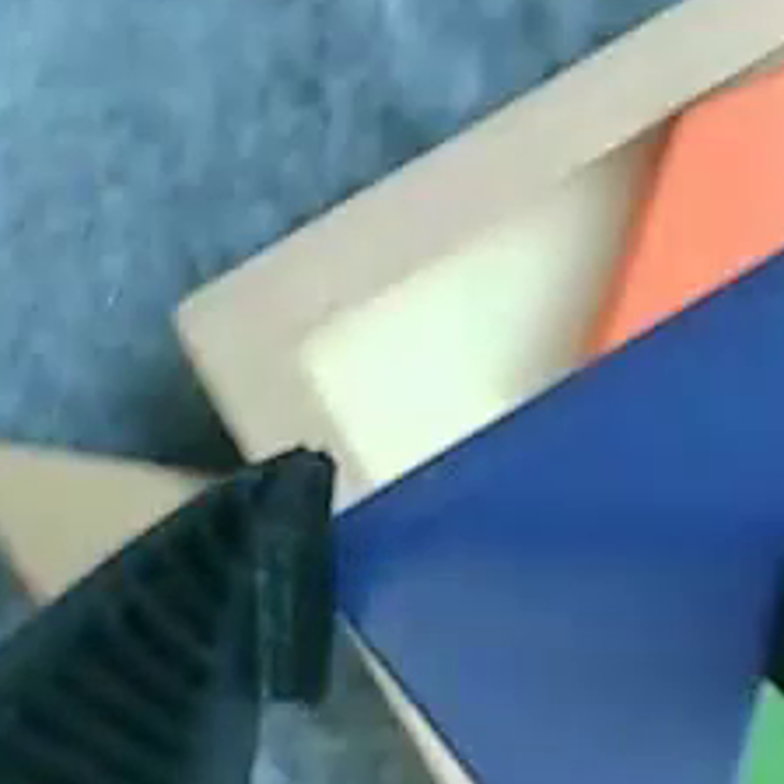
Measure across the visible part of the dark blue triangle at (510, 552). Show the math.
True span ≈ 3.2 cm
Opposite edges: (349, 509), (782, 626)
Span in pixels = √((782 − 349)² + (626 − 509)²) = 449 px
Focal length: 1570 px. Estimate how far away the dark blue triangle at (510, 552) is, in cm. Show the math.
Distance = focal length × true span / span in pixels = 1570 × 3.2 / 449 = 11.2 cm
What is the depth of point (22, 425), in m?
0.175
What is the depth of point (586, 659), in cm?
11.6
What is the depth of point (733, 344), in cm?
11.0
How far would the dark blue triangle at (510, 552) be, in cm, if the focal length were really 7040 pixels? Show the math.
Distance = focal length × true span / span in pixels = 7040 × 3.2 / 449 = 50.2 cm
